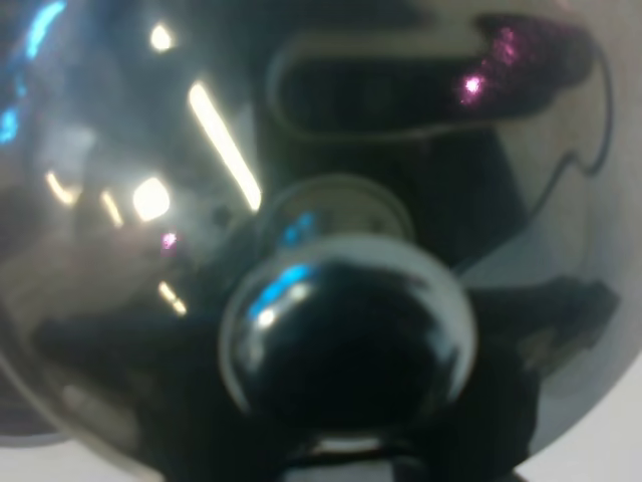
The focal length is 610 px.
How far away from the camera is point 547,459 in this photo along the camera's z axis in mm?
304

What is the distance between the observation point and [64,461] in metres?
0.209

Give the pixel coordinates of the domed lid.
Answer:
(151,201)

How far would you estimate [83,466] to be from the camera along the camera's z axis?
0.212m
